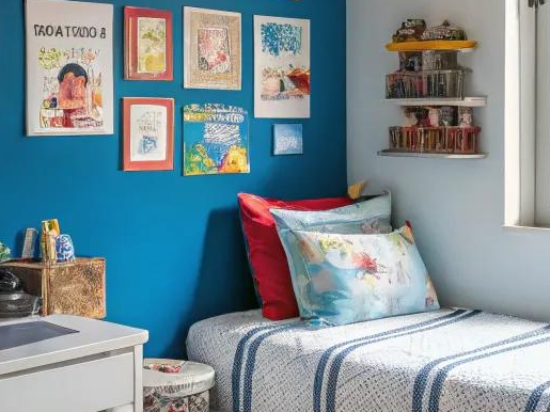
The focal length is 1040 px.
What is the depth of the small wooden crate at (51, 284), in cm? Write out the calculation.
Endpoints: (7, 268), (105, 268)
Physical span ≈ 26.5 cm
Apparent span = 105 − 7 = 98 px
Distance = focal length × physical span / apparent span = 1040 × 26.5 / 98 = 281.2 cm
